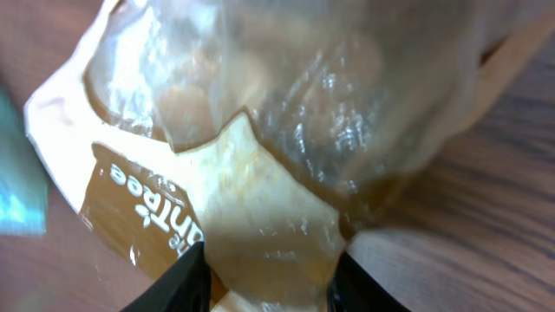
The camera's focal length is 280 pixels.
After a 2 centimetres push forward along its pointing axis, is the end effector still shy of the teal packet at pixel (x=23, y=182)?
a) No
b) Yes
b
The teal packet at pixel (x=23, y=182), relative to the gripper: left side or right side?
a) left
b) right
a
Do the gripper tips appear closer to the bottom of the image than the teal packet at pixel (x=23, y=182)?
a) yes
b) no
a
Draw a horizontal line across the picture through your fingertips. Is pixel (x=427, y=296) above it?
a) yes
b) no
b
